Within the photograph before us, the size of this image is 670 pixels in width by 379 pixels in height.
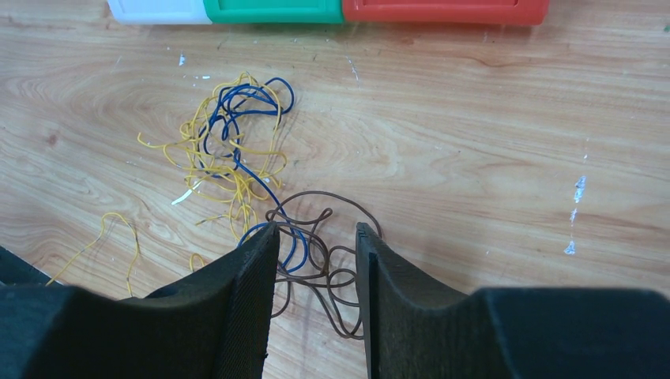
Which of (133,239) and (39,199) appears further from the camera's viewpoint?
(39,199)

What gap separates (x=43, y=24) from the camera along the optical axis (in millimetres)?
439

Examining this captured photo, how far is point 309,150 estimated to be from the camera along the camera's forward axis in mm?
242

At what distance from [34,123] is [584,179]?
1.691ft

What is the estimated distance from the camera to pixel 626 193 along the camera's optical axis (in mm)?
170

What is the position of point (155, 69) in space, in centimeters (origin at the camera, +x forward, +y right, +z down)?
(33.1, -17.3, -11.6)

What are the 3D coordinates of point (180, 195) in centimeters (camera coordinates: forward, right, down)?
(27.2, -12.2, 0.6)

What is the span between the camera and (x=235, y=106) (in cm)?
26.9

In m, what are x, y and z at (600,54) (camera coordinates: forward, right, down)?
(0.193, 0.154, -0.076)

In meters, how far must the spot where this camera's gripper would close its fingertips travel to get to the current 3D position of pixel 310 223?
0.076

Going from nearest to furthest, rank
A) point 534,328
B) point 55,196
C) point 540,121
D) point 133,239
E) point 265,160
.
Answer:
point 534,328 < point 540,121 < point 265,160 < point 133,239 < point 55,196

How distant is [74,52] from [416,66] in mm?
400

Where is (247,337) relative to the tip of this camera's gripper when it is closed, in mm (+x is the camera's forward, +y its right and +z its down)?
(-60, -16, 20)

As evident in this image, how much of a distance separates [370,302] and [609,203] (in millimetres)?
156

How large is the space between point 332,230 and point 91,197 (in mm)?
240

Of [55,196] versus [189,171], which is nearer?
[189,171]

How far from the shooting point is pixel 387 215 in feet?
0.687

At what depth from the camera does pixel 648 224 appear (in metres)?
0.163

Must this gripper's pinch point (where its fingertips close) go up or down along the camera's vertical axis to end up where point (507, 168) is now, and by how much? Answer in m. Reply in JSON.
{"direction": "up", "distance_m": 0.030}

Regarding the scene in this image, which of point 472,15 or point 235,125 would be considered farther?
point 235,125

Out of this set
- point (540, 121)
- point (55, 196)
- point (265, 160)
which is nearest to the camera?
point (540, 121)

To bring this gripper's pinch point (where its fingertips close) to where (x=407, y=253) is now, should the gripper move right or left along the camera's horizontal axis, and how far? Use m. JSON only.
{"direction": "right", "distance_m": 0.050}

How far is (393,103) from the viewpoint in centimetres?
23.0

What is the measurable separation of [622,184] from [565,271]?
0.054m

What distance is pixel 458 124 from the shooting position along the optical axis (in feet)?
0.690

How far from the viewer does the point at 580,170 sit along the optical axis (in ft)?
0.591

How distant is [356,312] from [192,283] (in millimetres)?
137
